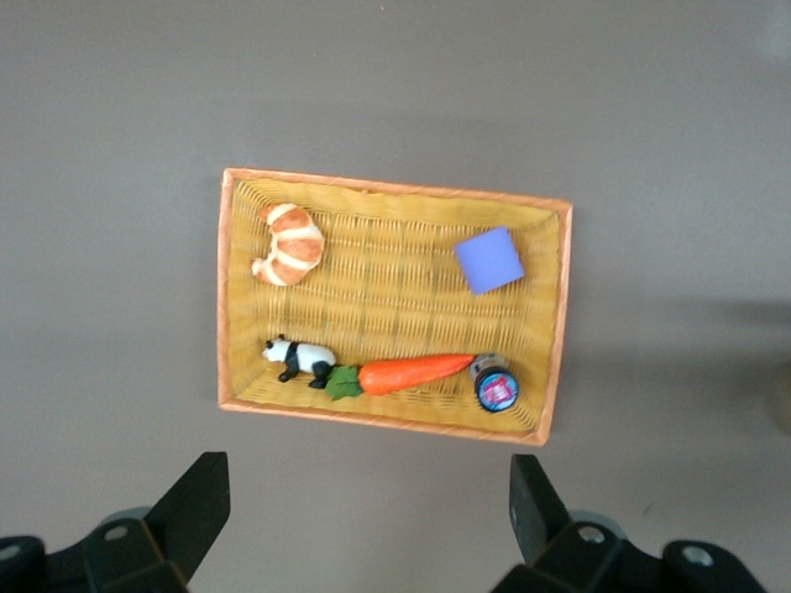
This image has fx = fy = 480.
What's the depth to the basket near (x=386, y=295) (meters)? Digits only.

0.610

Please estimate the real-world length of the basket near (x=386, y=295), taking its longest visible dimension. Use meters. Digits only.

0.400

What does the basket near (x=386, y=295) measure across (meters)? Digits only.

0.280

